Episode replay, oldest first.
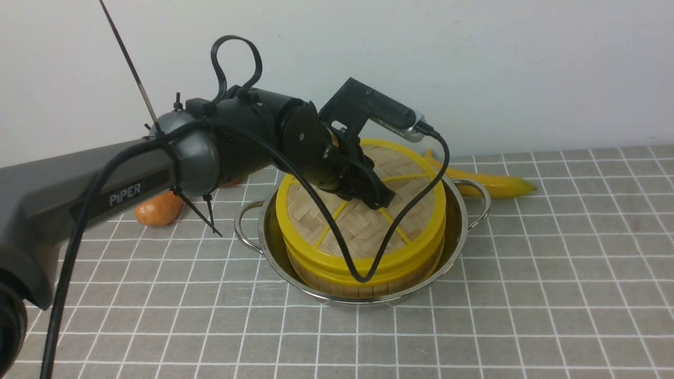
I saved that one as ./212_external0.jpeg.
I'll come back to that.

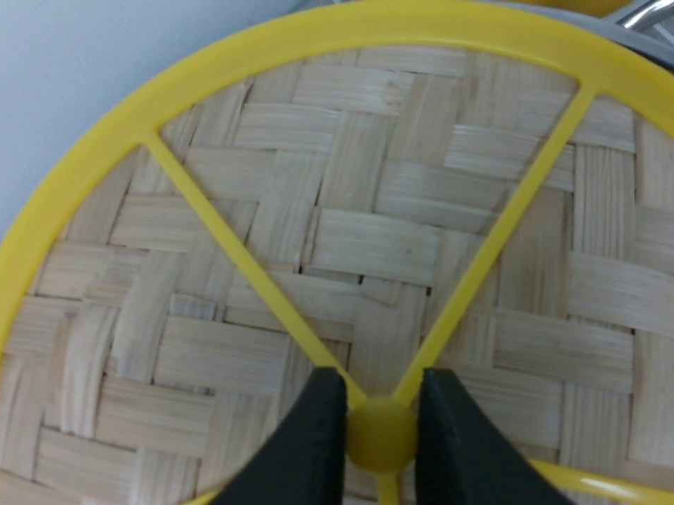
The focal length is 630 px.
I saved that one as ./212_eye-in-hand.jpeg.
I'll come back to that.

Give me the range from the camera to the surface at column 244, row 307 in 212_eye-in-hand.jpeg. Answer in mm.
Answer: Somewhere near 139 millimeters.
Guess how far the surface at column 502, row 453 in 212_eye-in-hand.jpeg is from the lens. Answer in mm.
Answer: The camera is 84 millimeters from the surface at column 502, row 453 in 212_eye-in-hand.jpeg.
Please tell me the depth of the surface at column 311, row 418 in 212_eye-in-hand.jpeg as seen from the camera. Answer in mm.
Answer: 95 millimeters from the camera.
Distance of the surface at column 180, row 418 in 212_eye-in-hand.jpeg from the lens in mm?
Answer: The depth is 134 millimeters.
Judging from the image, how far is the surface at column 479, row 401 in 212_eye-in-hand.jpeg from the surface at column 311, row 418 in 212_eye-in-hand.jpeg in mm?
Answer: Best guess: 37 millimeters.
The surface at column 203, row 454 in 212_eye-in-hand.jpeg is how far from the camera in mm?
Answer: The camera is 131 millimeters from the surface at column 203, row 454 in 212_eye-in-hand.jpeg.
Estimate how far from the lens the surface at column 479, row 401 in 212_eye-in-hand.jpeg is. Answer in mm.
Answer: 117 millimeters from the camera.
